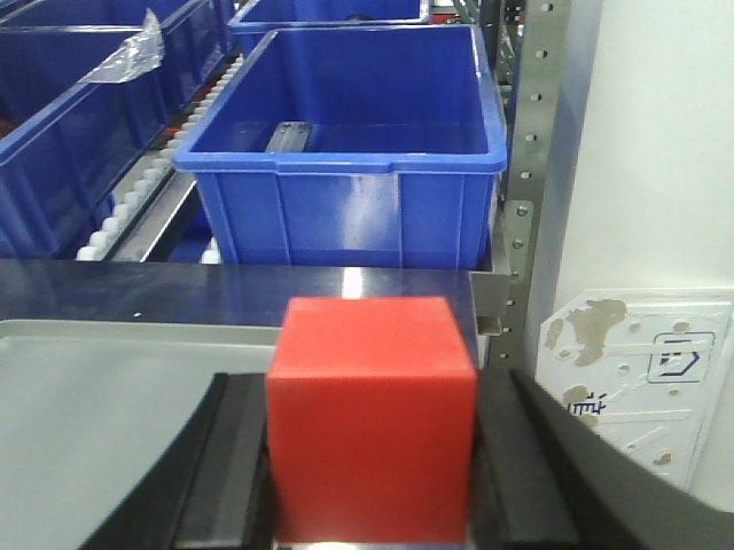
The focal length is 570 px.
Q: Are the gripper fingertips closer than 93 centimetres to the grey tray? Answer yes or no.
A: Yes
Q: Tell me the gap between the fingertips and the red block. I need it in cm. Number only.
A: 2.9
